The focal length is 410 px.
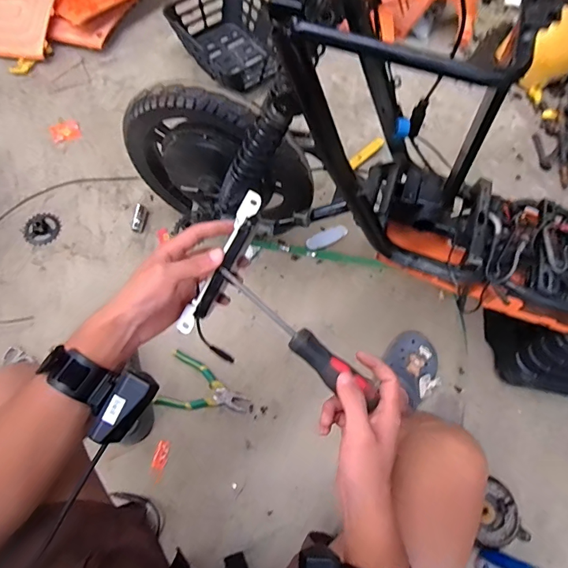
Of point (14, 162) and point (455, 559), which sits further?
point (14, 162)

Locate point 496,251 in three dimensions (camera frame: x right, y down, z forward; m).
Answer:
(0.368, -0.057, 0.716)

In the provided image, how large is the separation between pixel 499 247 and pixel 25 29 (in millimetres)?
1358

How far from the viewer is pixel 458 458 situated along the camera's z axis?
16.55 inches

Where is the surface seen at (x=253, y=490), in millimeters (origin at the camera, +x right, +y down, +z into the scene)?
(-61, 408, 816)

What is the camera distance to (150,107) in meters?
0.702

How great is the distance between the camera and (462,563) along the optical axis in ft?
1.323

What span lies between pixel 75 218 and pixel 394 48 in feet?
2.833

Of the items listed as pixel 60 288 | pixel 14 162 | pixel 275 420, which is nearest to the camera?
pixel 275 420

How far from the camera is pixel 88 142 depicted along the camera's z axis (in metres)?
1.096

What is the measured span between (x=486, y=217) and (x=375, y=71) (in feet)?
1.019

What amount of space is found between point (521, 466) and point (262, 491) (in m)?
0.557

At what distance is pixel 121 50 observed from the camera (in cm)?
122.0

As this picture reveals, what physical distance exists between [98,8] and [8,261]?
778mm

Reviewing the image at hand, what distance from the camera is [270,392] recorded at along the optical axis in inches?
34.76

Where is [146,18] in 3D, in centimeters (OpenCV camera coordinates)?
(-42.9, -83.1, 128.9)

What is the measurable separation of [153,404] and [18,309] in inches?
15.19

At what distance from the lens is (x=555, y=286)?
683mm

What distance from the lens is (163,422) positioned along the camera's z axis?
33.36 inches

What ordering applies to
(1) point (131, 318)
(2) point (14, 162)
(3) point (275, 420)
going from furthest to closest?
(2) point (14, 162) → (3) point (275, 420) → (1) point (131, 318)

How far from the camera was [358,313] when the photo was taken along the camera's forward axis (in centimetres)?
95.5

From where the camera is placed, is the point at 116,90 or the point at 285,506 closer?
the point at 285,506
